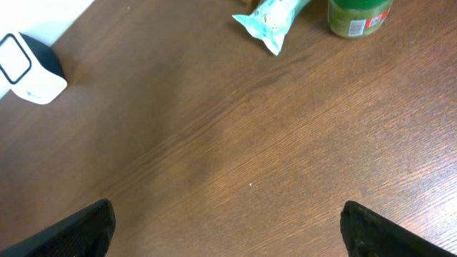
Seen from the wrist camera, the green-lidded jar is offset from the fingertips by 141mm right.
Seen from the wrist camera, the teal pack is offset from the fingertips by 51mm right.
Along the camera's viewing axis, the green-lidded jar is 248mm out.
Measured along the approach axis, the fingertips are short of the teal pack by 256mm.
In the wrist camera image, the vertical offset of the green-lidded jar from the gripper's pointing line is 77mm up.
